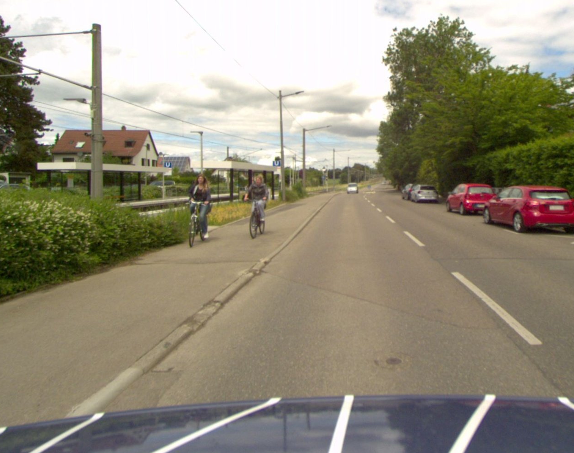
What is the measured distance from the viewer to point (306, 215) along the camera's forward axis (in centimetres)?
2022

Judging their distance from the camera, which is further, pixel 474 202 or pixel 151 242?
pixel 474 202

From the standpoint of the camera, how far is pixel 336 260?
29.7 feet

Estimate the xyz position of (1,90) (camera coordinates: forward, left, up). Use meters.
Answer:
(44.09, 26.92, 13.44)

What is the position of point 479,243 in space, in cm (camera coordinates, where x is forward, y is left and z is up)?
(1048, -516, -46)

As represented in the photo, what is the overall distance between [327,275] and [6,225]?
15.8 feet

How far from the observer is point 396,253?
9458 millimetres

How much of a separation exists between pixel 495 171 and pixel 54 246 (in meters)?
23.1

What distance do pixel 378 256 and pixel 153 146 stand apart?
67.1 metres

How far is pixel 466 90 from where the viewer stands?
24.0 metres

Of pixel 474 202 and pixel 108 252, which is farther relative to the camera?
pixel 474 202

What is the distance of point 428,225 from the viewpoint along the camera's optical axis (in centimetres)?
1510

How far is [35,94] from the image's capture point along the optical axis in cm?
4762

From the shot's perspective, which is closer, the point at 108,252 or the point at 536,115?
the point at 108,252

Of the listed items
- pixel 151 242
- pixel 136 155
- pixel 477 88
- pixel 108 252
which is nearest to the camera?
pixel 108 252

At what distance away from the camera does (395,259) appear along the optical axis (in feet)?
28.8

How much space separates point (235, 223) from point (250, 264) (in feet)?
29.5

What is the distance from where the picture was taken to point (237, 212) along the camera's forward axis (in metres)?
22.2

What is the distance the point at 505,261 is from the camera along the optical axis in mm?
7989

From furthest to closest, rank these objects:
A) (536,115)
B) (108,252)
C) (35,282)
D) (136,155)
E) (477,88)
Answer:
(136,155), (477,88), (536,115), (108,252), (35,282)

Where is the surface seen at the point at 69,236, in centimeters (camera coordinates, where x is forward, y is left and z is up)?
(778, 356, -12)

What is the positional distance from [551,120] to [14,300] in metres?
29.1

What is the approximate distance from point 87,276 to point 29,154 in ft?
152
